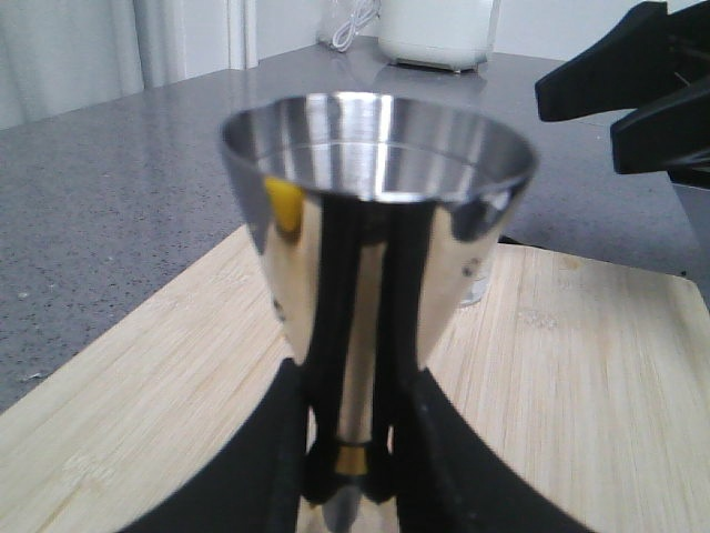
* **depth at pixel [612, 40]:** 27.0 cm
* **the white appliance located at [438, 28] depth estimate:** 94.0 cm
* **camera-to-pixel [282, 281] distance:** 7.8 cm
* **larger camera distance pixel [355, 281] or pixel [572, 494]:** Pixel [572, 494]
* **pixel [77, 98] camera distance:** 62.2 cm
* **pixel [70, 471] observed depth:** 18.5 cm
* **pixel [50, 70] distance from lens:** 58.7 cm
